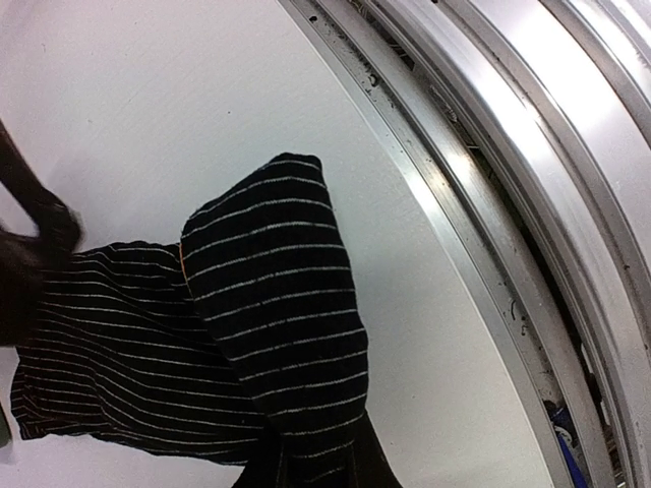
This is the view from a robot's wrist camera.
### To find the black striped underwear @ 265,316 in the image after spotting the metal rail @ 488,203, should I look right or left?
left

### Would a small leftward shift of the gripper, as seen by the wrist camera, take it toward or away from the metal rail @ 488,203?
away from

